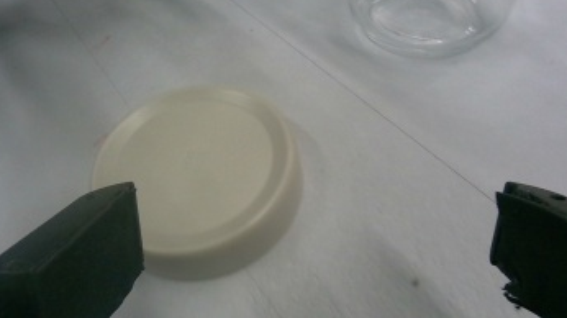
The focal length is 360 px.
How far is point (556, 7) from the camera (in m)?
0.20
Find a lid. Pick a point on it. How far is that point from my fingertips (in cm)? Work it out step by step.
Where the fingertips would meet: at (311, 194), depth ≈ 11.2 cm
Lid: at (202, 148), depth ≈ 14.1 cm
Forward = object depth − fingertip depth = 14.1 − 11.2 = 2.9 cm
Right of the fingertips ≈ -4.1 cm
Down from the fingertips ≈ -1.6 cm
Distance = √(forward² + right² + down²) = √(2.9² + (-4.1)² + (-1.6)²) = 5.3 cm
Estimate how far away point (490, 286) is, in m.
0.12
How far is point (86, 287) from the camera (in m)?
0.07
